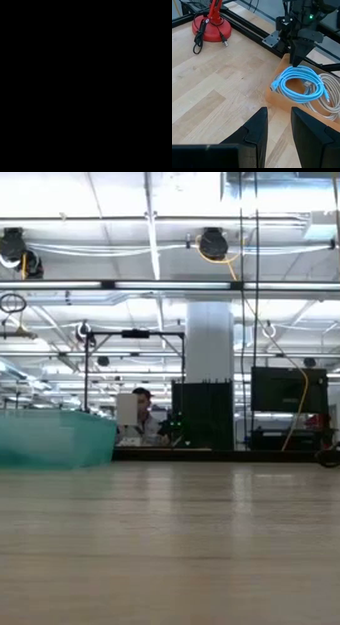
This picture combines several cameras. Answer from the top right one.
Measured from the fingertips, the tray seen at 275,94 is 33.0 centimetres away.
